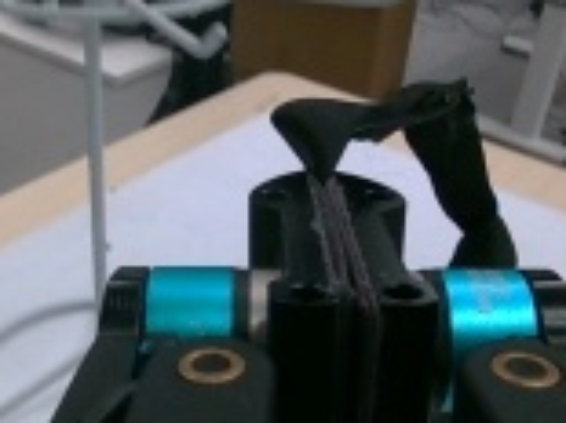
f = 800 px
- depth of the spot at pixel (x=125, y=246) (m): 0.475
- nearer the camera, the spot at pixel (x=82, y=187) or the spot at pixel (x=436, y=60): spot at pixel (x=82, y=187)
- direct distance the spot at pixel (x=231, y=209)–the spot at pixel (x=392, y=351) (m): 0.444
- depth reading for the spot at pixel (x=136, y=63) (m): 2.443
